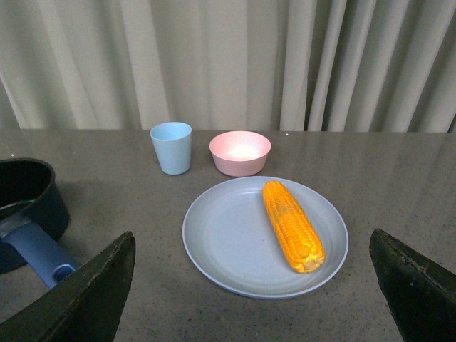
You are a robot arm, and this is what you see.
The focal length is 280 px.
Width of the plate at (231, 245) greater than 390 millimetres? no
please estimate depth for the corn at (301, 245)
Report lengths in millimetres. No need to be exact. 337
Straight-line distance, the plate at (231, 245) to the corn at (301, 245) in millimetres? No need to be exact. 102
the pot handle at (50, 260) or the plate at (231, 245) nearer to camera pot handle
Before the grasp: does the corn at (301, 245) fit within a 30 millimetres grip aperture? no
